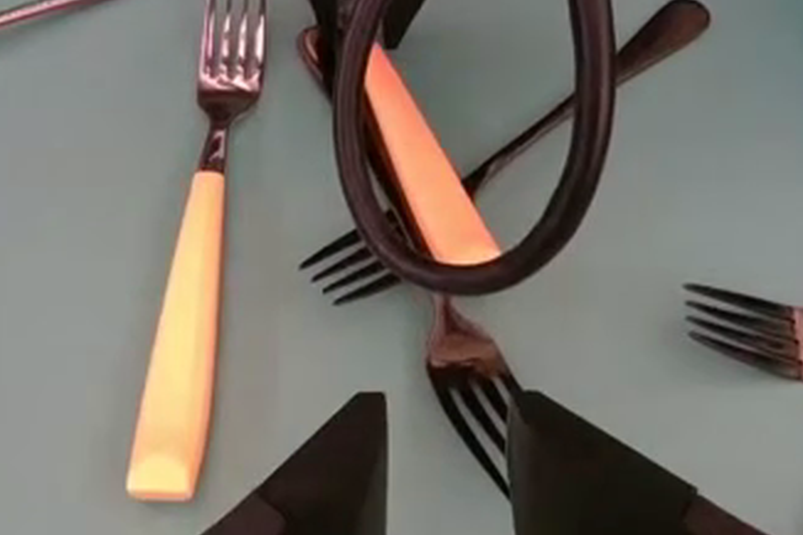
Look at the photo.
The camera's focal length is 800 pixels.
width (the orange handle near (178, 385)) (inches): 0.7
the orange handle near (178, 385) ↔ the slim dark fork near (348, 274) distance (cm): 6.7
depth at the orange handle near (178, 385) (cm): 23.2
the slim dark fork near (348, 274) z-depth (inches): 10.4
